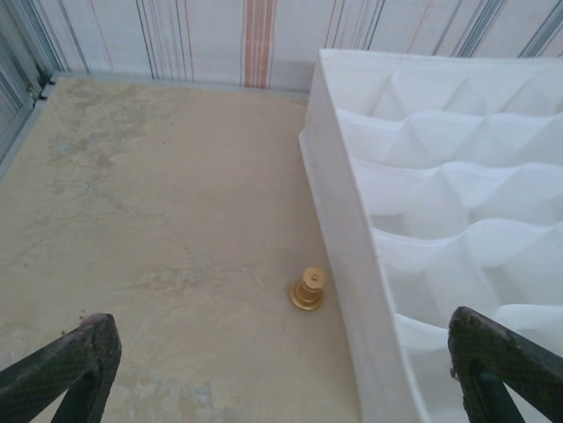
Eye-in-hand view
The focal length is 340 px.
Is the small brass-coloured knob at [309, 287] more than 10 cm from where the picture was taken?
Yes.
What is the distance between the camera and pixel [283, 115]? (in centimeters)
42.5 cm.
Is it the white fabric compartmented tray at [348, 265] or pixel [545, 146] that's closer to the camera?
The white fabric compartmented tray at [348, 265].
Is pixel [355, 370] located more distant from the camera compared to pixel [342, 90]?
No.
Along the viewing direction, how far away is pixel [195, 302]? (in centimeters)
28.8 cm.
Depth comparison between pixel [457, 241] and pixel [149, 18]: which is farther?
Pixel [149, 18].
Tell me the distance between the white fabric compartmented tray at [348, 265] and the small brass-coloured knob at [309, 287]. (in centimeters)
3.5 cm.
